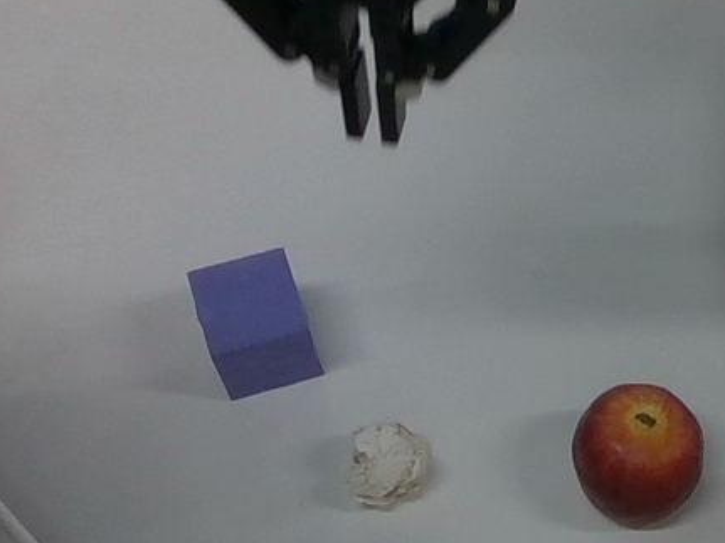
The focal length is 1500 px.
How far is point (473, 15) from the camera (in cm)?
58.9
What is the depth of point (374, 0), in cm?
58.4
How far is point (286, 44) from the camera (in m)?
0.616
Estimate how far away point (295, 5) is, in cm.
62.5
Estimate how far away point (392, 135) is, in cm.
65.5
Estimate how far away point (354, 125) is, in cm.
65.6
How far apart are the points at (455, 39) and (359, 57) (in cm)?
6.2
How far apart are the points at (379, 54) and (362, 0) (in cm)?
2.6
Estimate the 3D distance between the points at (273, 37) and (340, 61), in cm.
2.8
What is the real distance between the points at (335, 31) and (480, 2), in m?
0.062
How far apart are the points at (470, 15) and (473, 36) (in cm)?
1.0
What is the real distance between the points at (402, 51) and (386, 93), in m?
0.028
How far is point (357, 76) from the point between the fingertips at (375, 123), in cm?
2.7
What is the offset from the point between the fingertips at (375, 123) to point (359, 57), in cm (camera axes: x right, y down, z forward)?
-0.4, -2.3, -2.3
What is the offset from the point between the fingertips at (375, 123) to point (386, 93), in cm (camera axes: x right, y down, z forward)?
0.9, -0.5, -3.1
